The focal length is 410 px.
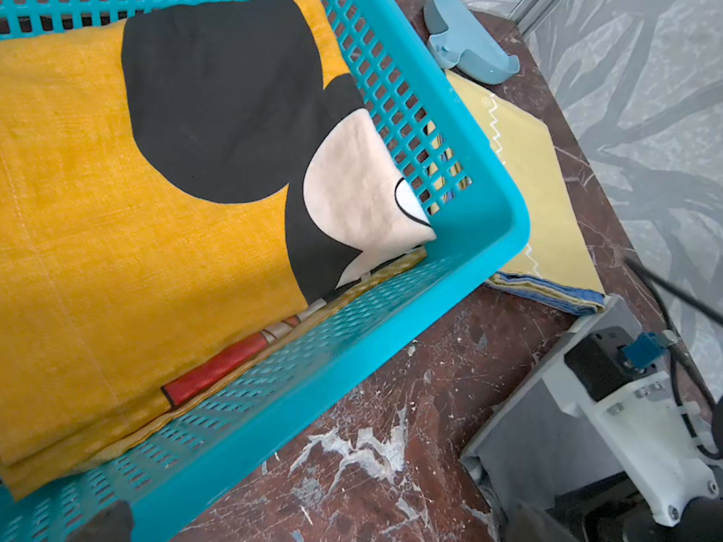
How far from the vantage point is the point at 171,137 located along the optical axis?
0.242m

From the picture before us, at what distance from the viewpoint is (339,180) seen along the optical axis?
0.284m

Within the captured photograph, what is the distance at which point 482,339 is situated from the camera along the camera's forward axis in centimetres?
36.3

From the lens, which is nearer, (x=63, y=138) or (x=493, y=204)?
(x=63, y=138)

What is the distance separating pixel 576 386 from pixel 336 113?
22.1cm

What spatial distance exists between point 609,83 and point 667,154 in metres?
0.125

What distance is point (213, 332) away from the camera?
0.724 feet

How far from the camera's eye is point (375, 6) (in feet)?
0.945

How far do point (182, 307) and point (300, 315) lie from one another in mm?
75

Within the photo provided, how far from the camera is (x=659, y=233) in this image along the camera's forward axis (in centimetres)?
61.4

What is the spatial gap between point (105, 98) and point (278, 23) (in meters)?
0.124

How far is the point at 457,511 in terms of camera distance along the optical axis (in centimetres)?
28.1

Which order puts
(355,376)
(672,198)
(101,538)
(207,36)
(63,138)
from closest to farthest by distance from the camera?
(101,538)
(355,376)
(63,138)
(207,36)
(672,198)

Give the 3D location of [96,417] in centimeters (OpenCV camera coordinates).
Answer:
(-12.0, 6.2, 16.9)

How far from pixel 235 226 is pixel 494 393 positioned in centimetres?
24.1

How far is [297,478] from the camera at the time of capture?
0.768 feet

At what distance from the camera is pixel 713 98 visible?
56.0 centimetres

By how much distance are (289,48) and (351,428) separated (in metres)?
0.241

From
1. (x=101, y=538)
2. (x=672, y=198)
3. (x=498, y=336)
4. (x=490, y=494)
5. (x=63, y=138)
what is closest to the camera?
(x=101, y=538)

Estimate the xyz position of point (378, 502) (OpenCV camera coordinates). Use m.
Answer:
(0.010, 0.137, 0.254)

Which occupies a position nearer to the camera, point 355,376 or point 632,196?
point 355,376

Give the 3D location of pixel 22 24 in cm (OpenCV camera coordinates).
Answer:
(-18.6, -12.6, 21.2)
